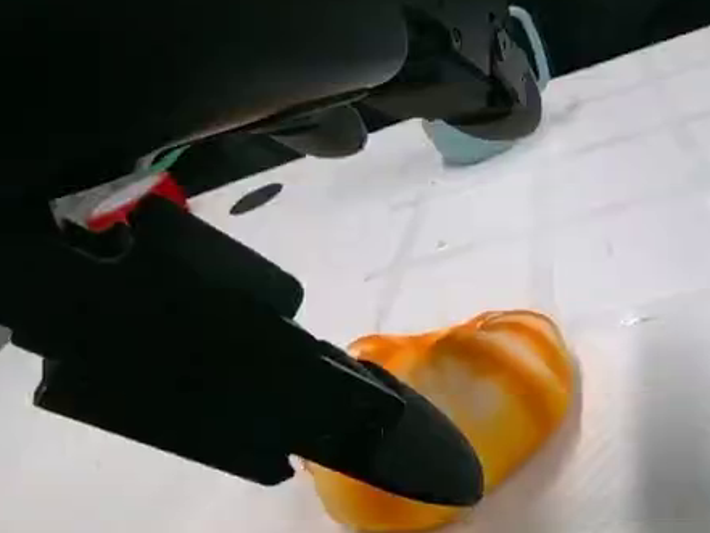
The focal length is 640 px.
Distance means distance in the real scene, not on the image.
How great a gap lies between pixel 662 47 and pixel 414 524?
461 millimetres

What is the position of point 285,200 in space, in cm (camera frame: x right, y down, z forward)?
(-6.2, -6.1, 58.8)

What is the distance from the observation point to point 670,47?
1.622 ft

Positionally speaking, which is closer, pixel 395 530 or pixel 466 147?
pixel 395 530

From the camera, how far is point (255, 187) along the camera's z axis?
2.197ft

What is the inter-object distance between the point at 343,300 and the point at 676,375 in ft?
0.668

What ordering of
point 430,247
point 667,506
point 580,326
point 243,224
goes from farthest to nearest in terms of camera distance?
point 243,224, point 430,247, point 580,326, point 667,506

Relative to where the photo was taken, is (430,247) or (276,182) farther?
(276,182)

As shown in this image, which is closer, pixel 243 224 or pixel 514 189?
pixel 514 189

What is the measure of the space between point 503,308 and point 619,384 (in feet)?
0.264

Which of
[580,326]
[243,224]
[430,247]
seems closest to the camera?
[580,326]

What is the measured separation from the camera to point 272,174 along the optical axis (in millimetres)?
683

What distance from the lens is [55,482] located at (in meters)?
0.363

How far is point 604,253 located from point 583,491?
13.9 cm

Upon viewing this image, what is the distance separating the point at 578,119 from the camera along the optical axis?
45.4cm

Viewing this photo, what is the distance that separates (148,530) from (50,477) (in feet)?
0.358

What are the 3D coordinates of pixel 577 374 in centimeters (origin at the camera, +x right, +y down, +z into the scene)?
(8.8, 4.3, 24.7)

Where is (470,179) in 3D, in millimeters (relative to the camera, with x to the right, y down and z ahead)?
(83, -63, 448)

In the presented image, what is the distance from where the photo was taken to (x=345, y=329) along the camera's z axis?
0.357 meters

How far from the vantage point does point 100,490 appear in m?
0.336

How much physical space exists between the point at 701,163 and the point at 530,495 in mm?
223

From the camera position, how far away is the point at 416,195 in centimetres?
46.9

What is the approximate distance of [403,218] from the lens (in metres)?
0.446
